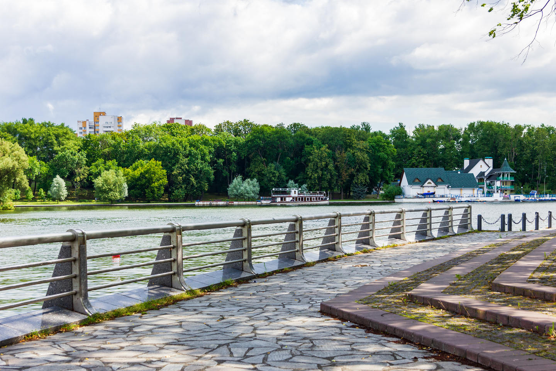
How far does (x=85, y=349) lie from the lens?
511cm

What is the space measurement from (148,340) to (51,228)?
37.7 m

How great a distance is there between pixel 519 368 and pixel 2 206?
69.8m

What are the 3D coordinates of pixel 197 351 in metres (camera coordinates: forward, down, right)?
(4.98, 1.72, -0.83)

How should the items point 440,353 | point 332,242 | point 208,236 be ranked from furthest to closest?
point 208,236 > point 332,242 > point 440,353

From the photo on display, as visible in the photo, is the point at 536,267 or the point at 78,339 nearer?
the point at 78,339

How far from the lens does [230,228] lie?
43.6 meters

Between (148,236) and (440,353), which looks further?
(148,236)

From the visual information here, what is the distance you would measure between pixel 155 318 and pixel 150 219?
48.6m

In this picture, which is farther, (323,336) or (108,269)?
(108,269)

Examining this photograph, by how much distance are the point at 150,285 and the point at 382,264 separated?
5.87m

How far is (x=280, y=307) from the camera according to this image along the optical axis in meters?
7.15

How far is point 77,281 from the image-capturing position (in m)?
6.30

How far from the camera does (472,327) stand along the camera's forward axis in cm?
536

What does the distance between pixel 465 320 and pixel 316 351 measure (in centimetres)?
198

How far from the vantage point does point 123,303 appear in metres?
7.05

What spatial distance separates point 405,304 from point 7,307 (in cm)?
495

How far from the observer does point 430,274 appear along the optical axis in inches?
353

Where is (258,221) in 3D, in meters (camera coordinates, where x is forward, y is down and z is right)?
(9.95, 0.75, -0.41)

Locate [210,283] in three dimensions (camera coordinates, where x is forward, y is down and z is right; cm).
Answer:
(870, 179, -122)

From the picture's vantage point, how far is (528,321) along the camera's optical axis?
5.20 m

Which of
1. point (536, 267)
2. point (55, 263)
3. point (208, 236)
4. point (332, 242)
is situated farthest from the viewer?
point (208, 236)

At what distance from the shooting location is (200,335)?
559 centimetres
